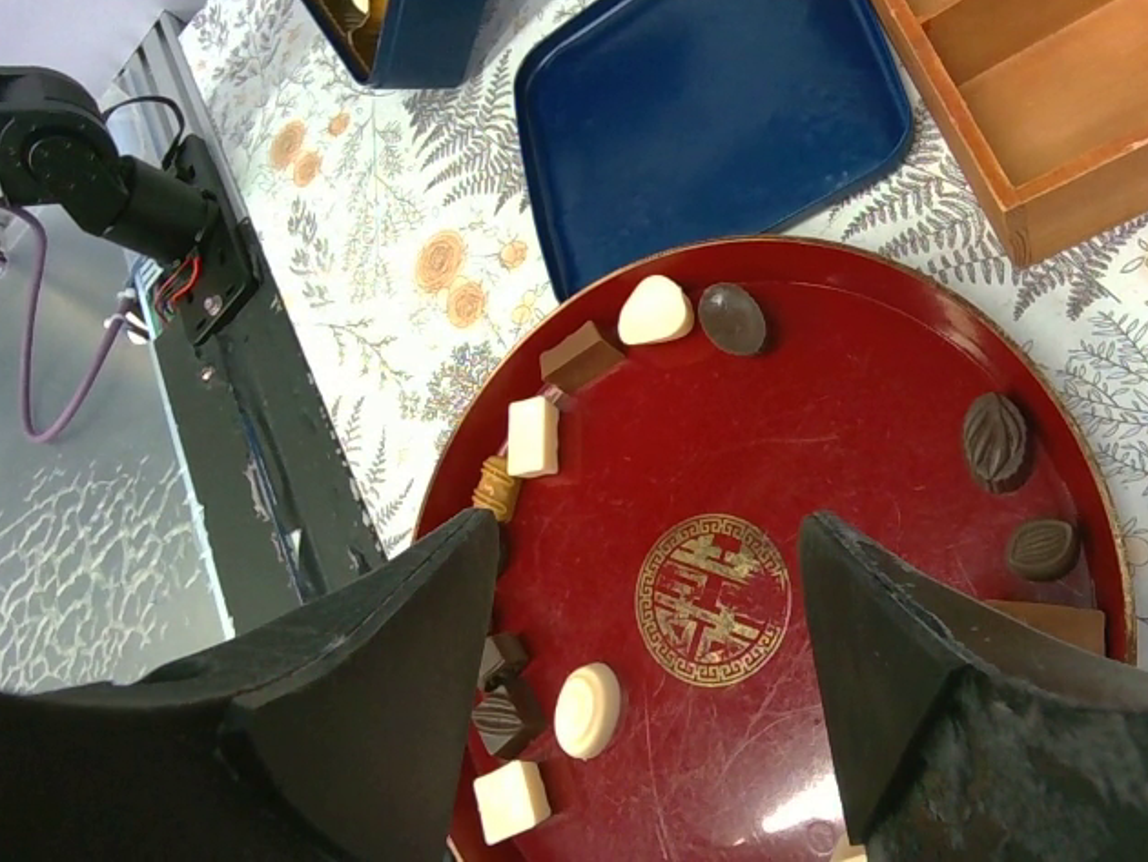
The physical width of the chocolate at [994, 420] comes out to 21 mm.
The span of the chocolate at [994, 420] along its longest direction is 34 mm.
From the camera's viewpoint, the farther of the glossy red plate and the chocolate at [994, 420] is the glossy red plate.
The depth at the box at [1112, 92] is 295 mm.
